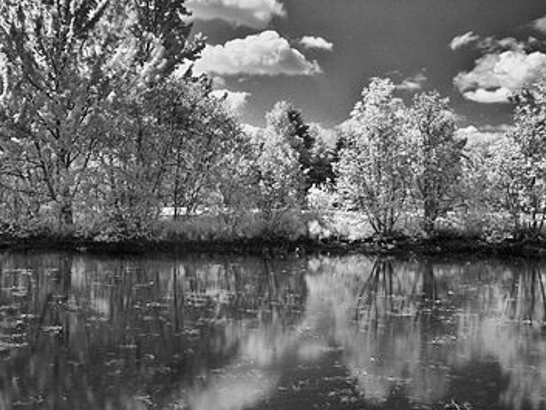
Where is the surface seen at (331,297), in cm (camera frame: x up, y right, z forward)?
(-272, 171, 1773)

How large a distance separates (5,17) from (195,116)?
33.1ft

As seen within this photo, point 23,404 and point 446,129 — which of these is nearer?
point 23,404

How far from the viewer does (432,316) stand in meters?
15.5

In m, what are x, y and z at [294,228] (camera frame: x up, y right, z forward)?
(-1.19, 1.08, 30.84)

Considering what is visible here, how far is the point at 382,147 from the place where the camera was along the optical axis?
105 ft

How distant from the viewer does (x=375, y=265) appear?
25.9m

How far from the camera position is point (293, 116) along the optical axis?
193 ft

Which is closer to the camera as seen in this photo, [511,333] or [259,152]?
[511,333]

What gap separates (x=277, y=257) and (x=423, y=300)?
34.4 feet

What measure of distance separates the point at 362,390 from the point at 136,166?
21.9 m

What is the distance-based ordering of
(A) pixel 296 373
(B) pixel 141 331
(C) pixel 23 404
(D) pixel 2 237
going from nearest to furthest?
(C) pixel 23 404
(A) pixel 296 373
(B) pixel 141 331
(D) pixel 2 237

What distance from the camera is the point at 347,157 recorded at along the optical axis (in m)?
33.0

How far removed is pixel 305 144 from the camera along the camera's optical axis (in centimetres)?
5996

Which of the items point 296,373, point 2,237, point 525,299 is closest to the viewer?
point 296,373

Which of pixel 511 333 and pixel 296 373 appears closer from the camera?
pixel 296 373

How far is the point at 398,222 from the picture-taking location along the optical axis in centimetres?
3212

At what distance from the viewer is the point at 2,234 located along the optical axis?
1133 inches

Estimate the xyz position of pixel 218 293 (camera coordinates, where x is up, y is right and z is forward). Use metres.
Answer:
(-2.63, -1.62, 17.89)

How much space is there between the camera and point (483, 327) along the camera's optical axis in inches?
565

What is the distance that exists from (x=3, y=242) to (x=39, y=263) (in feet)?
21.8

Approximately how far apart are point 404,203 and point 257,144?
830cm

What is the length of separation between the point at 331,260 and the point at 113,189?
11047 millimetres
